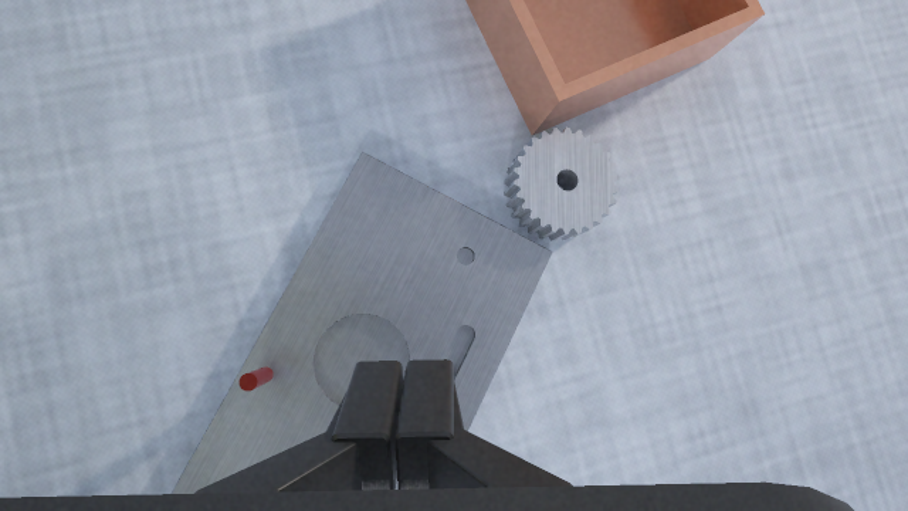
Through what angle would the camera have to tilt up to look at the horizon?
80°
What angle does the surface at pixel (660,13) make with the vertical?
90°
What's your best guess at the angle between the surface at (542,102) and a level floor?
90°
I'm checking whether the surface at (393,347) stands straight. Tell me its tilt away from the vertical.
90°
